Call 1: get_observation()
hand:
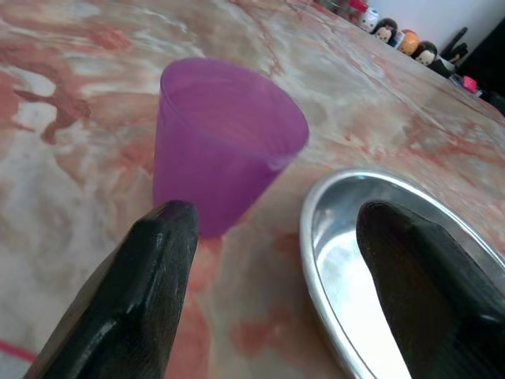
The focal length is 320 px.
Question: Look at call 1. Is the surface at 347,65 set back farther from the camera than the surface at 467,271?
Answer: Yes.

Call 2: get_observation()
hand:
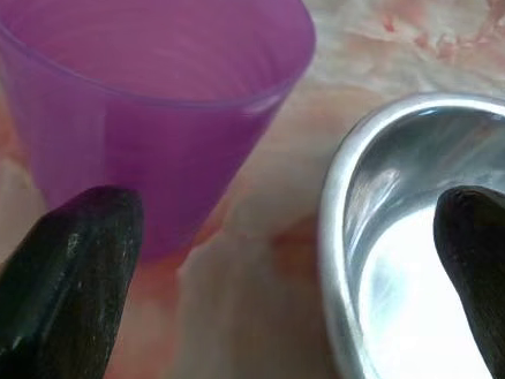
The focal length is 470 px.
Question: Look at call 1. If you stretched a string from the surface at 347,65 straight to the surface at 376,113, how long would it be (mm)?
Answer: 147

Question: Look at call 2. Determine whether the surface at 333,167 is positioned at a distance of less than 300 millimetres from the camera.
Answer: Yes.

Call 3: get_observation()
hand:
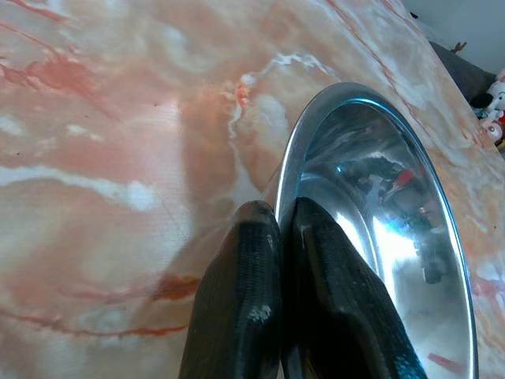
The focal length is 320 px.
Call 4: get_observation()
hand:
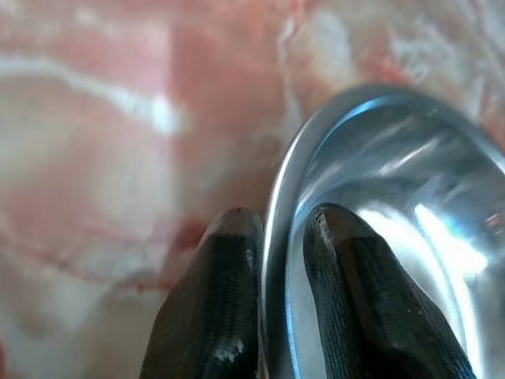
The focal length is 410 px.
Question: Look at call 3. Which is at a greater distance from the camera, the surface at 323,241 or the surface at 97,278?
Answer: surface at 97,278

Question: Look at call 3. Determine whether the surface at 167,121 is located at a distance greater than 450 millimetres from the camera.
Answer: No.

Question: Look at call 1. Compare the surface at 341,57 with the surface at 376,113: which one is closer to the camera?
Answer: surface at 376,113

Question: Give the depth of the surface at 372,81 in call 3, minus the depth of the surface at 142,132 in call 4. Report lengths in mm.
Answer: 210

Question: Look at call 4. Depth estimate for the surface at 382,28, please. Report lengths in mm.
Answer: 252

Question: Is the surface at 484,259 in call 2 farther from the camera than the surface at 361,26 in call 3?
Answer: No.

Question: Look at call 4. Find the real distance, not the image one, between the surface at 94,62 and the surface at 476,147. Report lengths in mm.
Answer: 150

